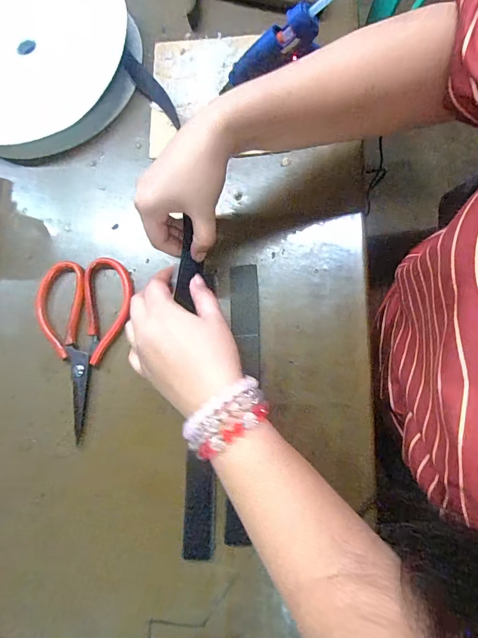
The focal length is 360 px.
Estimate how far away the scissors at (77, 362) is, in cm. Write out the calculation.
Opposite edges: (133, 283), (75, 440)
Real span parallel to the image plane ≈ 16.6 cm
Apparent span = sqrt((133 - 75)^2 + (440 - 283)^2) = 167 px
Depth = focal length * real span / apparent span = 360 * 16.6 / 167 = 35.8 cm
